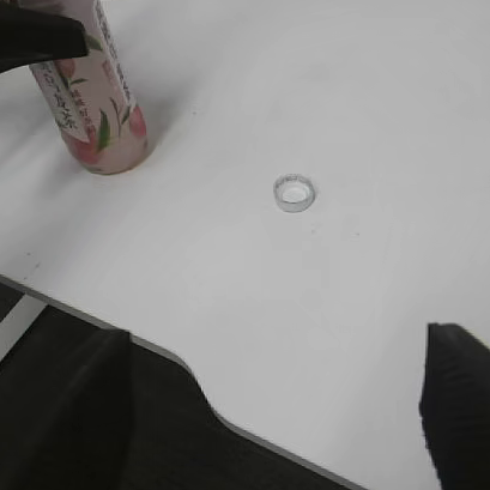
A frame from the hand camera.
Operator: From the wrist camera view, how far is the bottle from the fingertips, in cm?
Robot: approx. 33.0 cm
